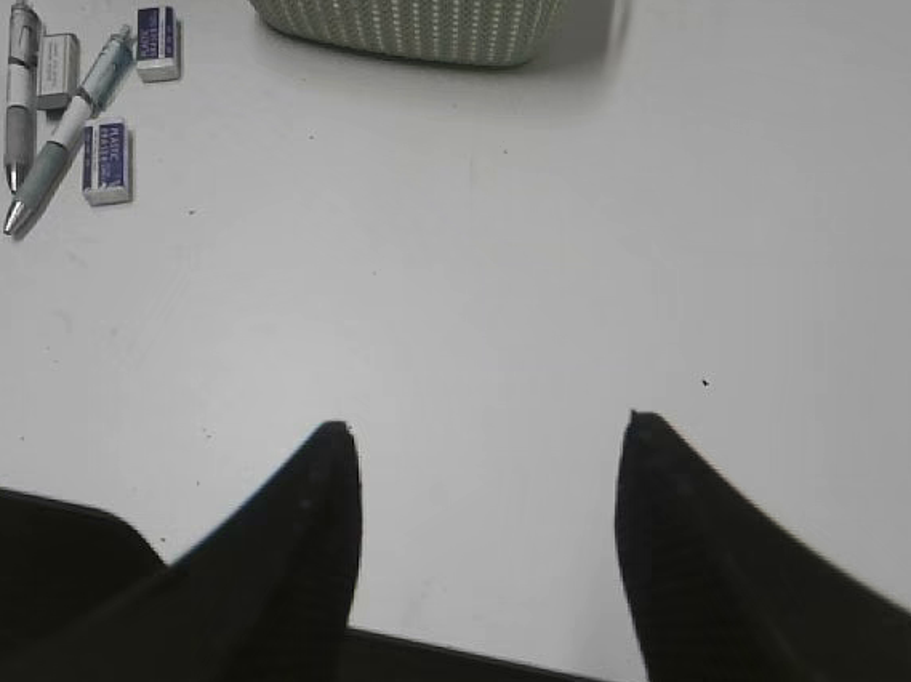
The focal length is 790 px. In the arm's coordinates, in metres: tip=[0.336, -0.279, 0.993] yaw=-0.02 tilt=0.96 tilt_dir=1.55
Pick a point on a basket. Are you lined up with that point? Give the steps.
Basket: at (402, 4)
Spot straight below the gripper: (482, 666)
Gap right in the picture ≈ -0.040 m
Gap up in the picture ≈ 0.309 m
Picture right, in the arm's axes = (cos(yaw), sin(yaw)) = (cos(-0.02), sin(-0.02)) = (1.000, -0.020)
Picture up, in the arm's axes = (-sin(yaw), cos(yaw)) = (0.020, 1.000)
Move = gap right · picture right + gap up · picture up = -0.040 · (1.000, -0.020) + 0.309 · (0.020, 1.000) = (-0.034, 0.310) m
Goal = tip + move = (0.336, -0.279) + (-0.034, 0.310) = (0.302, 0.031) m
Distance to move = √((-0.034)² + 0.310²) = 0.312 m
Lined up (within 0.02 m)? 0.312 ≥ 0.02, so no
